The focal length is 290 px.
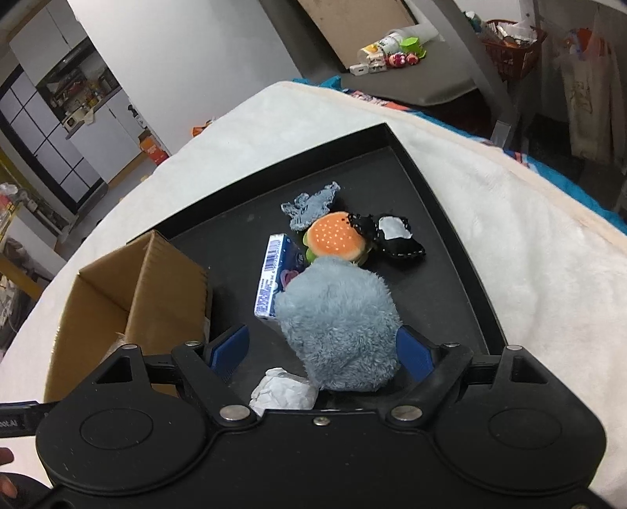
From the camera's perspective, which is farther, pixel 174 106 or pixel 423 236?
pixel 174 106

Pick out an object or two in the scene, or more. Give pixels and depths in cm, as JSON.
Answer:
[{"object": "crumpled white paper", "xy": [282, 392], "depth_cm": 18.3}, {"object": "burger plush", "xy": [337, 241], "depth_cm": 23.7}, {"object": "open cardboard box", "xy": [118, 298], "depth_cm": 28.6}, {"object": "black tray", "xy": [443, 221], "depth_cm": 22.0}, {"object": "blue carton", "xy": [274, 280], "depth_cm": 21.1}, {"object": "fluffy grey plush", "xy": [339, 325], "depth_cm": 15.1}]

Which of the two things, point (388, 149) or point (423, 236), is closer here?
point (423, 236)

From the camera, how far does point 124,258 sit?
0.784 ft

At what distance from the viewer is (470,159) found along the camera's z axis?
26.1 centimetres

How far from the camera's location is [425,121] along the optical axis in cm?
32.2

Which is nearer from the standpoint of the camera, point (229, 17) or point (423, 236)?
point (423, 236)

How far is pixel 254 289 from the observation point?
27.7 cm

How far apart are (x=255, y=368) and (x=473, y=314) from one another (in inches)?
7.06

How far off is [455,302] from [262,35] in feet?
5.580

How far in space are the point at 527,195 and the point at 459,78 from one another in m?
0.377

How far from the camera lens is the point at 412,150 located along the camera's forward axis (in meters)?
0.302

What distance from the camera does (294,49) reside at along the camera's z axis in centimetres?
62.5

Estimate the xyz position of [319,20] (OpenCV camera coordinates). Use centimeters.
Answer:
(-0.1, -62.4, 57.6)

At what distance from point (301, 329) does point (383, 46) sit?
73.6 centimetres

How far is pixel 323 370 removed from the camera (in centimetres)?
15.4

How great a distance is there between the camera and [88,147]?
6.096 ft

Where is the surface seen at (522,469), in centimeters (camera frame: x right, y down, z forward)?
(3.6, 3.8, 3.2)
